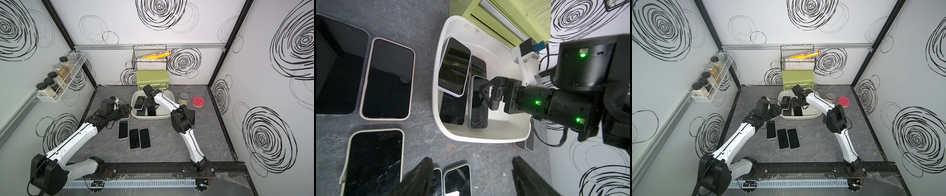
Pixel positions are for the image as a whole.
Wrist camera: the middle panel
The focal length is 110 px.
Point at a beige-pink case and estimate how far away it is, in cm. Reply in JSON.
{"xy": [387, 78], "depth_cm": 21.4}
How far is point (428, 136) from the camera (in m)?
0.25
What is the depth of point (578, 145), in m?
0.57
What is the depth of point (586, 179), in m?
0.53
